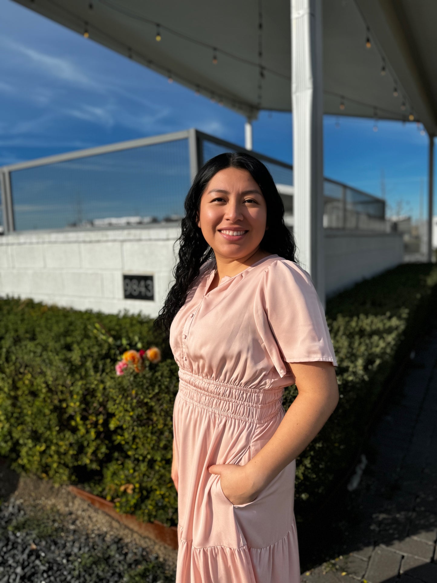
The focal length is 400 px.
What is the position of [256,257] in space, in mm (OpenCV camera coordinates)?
(124, -111, 1299)

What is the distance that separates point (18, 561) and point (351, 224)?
7254mm

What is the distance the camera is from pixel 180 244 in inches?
65.9

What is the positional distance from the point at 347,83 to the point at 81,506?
9.19 metres

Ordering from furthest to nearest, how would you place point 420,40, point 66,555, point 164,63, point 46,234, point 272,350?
point 164,63 → point 420,40 → point 46,234 → point 66,555 → point 272,350

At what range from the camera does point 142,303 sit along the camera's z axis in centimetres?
444

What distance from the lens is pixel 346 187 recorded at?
306 inches

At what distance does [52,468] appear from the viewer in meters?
2.73

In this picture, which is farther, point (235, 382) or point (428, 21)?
point (428, 21)

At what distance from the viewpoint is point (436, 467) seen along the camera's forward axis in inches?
126

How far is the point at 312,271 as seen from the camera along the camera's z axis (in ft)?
12.2

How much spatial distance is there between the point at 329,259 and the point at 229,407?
501 centimetres

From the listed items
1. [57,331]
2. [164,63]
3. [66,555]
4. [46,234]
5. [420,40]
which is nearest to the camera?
[66,555]

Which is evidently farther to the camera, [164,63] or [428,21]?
[164,63]

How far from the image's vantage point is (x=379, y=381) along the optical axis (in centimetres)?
340

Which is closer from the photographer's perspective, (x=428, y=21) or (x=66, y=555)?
(x=66, y=555)

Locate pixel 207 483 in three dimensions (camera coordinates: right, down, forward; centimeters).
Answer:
(-4, 61, 126)

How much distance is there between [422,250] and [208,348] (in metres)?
20.7

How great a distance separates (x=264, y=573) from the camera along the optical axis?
123 cm

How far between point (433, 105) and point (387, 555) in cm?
1144

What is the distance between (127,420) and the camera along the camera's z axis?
2.31 metres

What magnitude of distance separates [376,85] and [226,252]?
918cm

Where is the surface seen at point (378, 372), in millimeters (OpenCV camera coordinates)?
(1324, 670, 3311)
